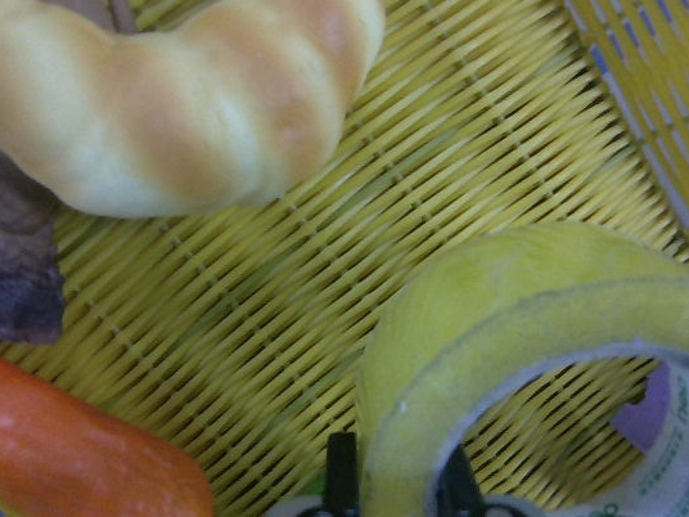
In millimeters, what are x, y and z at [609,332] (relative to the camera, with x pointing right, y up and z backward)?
(54, -15, -122)

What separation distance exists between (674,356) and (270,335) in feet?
0.421

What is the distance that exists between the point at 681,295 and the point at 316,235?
4.53 inches

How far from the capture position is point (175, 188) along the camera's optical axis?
0.140 meters

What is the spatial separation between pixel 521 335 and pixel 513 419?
13.0 centimetres

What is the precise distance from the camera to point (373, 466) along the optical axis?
0.424ft

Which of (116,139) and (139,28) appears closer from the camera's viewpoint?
(116,139)

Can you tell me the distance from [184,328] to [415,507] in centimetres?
10.4

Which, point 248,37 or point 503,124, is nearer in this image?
point 248,37

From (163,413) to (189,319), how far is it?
1.36 inches

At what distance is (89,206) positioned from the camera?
0.140 m

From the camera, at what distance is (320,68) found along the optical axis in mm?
148

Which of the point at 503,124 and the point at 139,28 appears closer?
the point at 139,28

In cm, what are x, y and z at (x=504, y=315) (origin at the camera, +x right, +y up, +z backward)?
(3.2, -1.2, -12.1)

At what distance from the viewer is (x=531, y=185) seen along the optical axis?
21.9 cm

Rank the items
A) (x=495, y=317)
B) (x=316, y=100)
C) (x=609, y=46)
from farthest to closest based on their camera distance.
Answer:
(x=609, y=46)
(x=316, y=100)
(x=495, y=317)

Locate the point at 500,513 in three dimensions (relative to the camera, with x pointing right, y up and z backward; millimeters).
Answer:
(30, -48, -113)

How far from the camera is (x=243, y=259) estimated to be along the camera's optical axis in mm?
201

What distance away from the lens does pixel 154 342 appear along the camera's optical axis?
7.88 inches

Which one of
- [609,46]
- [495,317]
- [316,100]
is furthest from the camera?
[609,46]

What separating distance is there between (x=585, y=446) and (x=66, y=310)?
0.678 ft

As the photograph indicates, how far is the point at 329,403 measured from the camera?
22.1cm

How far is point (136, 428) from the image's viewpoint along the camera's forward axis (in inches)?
7.19
